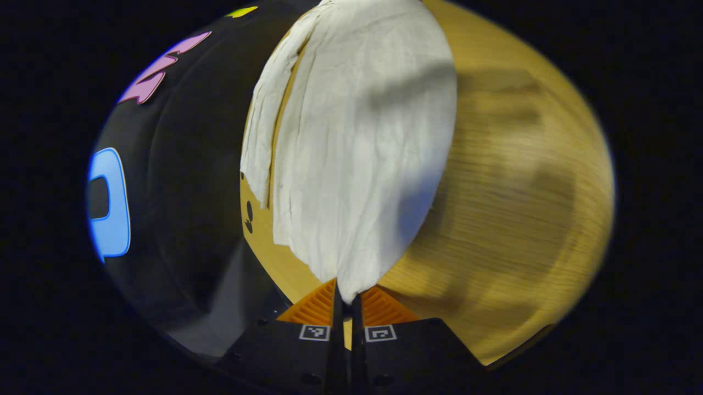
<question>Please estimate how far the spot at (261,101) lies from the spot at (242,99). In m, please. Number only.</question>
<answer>0.189</answer>
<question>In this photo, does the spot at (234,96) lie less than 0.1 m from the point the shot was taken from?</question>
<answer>No.</answer>
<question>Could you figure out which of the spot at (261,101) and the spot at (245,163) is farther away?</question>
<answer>spot at (245,163)</answer>
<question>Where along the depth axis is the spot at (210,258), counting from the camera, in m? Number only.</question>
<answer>0.383</answer>
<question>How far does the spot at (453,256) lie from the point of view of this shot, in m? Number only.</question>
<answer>0.077</answer>
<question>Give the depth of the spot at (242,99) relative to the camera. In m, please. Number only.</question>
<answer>0.373</answer>
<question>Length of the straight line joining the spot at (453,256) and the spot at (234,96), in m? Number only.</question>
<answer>0.611</answer>
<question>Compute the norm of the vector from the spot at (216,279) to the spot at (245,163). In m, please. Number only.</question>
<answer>0.424</answer>
